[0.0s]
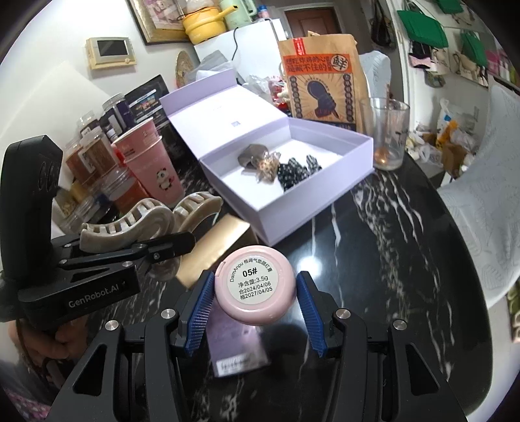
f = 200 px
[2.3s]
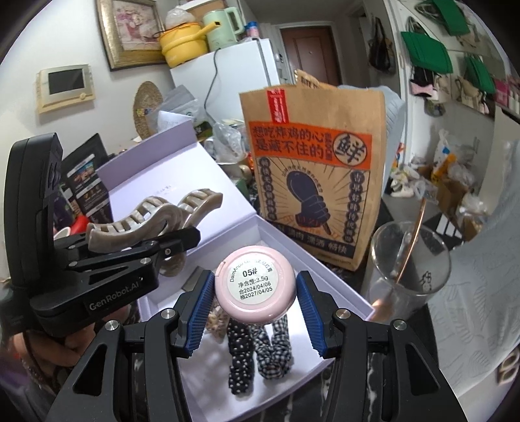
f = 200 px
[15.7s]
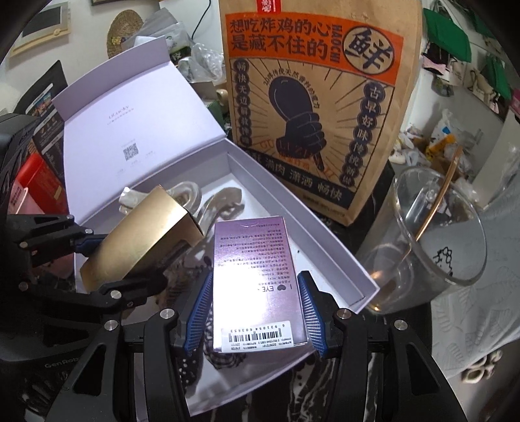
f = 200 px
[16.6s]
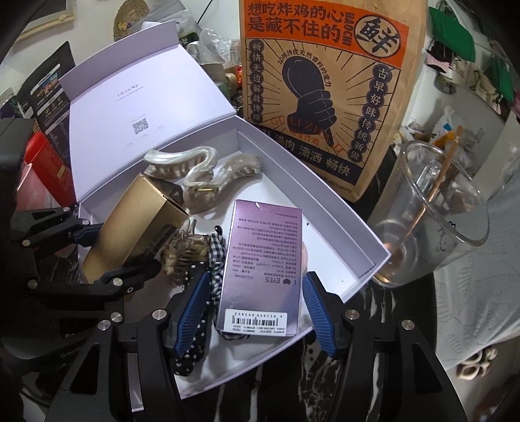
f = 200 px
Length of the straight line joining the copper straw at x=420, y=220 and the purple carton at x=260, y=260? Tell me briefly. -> 9.9 cm or so.
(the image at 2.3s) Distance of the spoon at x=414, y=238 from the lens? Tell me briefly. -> Looks like 15.8 cm.
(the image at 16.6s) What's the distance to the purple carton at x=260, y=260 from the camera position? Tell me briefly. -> I'd say 12.2 cm.
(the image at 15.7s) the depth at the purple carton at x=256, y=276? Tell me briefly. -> That's 11.5 cm.
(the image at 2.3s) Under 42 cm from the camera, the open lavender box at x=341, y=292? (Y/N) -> Y
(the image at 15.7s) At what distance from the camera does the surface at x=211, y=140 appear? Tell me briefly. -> Somewhere near 21.6 cm.
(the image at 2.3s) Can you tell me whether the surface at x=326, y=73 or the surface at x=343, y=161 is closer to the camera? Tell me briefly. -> The surface at x=343, y=161, I think.
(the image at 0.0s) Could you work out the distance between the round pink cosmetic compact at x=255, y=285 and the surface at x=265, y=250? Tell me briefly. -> approx 2.3 cm
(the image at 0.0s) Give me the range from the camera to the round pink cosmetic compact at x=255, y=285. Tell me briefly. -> 10.8 cm or so.
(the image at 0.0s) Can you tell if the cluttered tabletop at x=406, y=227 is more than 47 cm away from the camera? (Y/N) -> N
